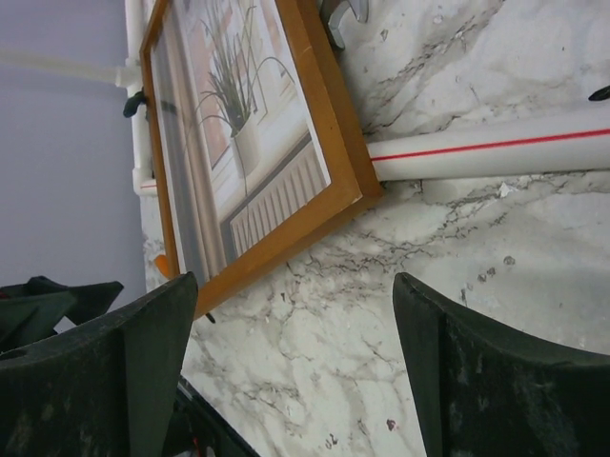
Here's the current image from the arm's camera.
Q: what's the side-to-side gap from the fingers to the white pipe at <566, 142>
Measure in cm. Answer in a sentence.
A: The arm's lateral step to align the jaws with the white pipe at <566, 142> is 11.1 cm right.
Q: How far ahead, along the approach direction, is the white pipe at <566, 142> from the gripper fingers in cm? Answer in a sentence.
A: The axial distance from the jaws to the white pipe at <566, 142> is 4.3 cm.
